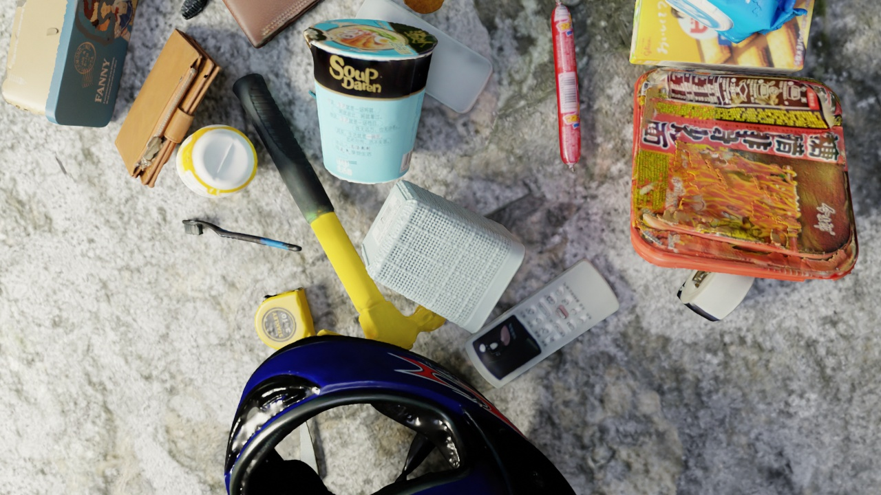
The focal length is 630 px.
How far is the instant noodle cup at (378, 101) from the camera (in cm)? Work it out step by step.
Endpoints: (370, 19), (370, 184)
Actual size ≈ 14.4 cm
Apparent size = 184 - 19 = 165 px
Distance = focal length * actual size / apparent size = 630 * 14.4 / 165 = 55.0 cm
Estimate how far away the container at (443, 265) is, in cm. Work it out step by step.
Endpoints: (374, 218), (505, 289)
Actual size ≈ 13.1 cm
Apparent size = sqrt((505 - 374)^2 + (289 - 218)^2) = 149 px
Distance = focal length * actual size / apparent size = 630 * 13.1 / 149 = 55.4 cm
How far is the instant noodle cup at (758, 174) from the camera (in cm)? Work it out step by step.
Endpoints: (630, 181), (849, 181)
Actual size ≈ 17.8 cm
Apparent size = 849 - 630 = 219 px
Distance = focal length * actual size / apparent size = 630 * 17.8 / 219 = 51.2 cm
